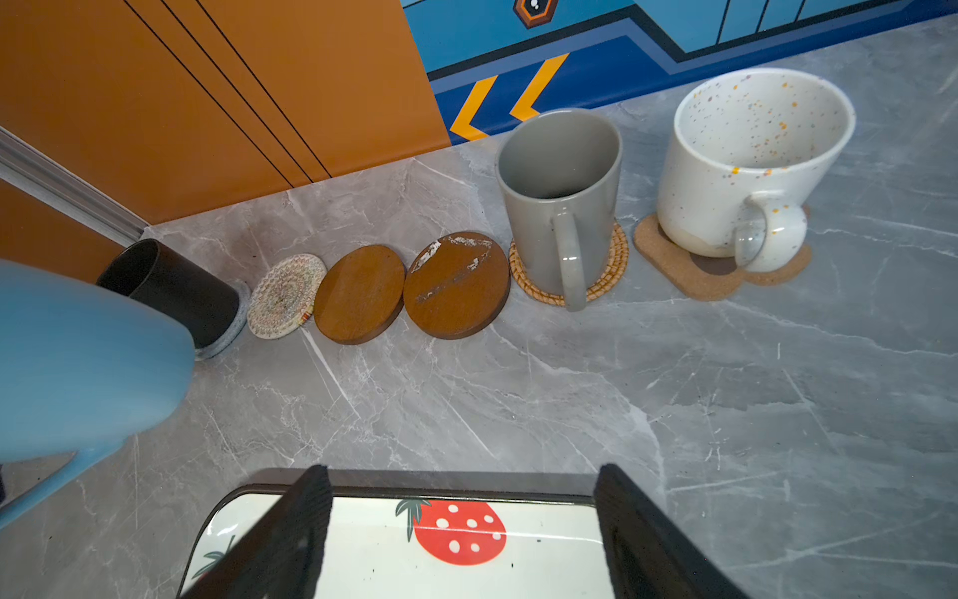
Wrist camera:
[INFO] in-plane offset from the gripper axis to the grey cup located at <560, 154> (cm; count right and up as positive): [7.2, 5.9]
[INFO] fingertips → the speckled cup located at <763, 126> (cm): 30.7
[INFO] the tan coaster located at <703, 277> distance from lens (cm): 26.6
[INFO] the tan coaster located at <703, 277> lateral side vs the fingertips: right
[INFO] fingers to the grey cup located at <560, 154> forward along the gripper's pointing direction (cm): 20.1
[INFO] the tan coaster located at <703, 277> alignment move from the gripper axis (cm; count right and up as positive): [19.0, -2.4]
